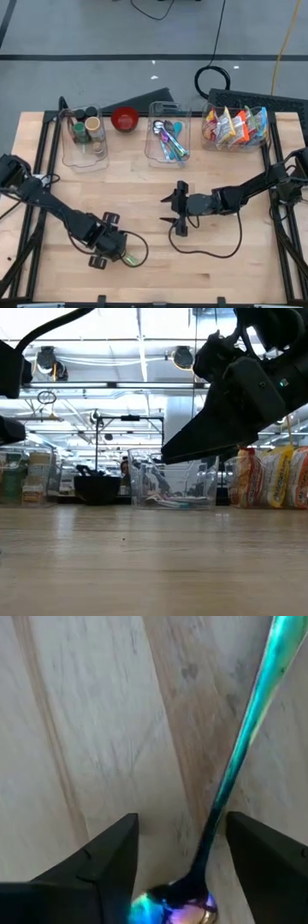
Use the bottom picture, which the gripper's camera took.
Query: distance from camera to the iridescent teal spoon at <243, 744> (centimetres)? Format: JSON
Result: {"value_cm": 9}
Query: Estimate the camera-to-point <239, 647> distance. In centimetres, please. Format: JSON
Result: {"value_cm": 9}
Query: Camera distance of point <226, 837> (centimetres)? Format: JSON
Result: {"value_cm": 10}
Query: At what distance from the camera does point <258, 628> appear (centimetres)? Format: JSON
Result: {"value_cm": 9}
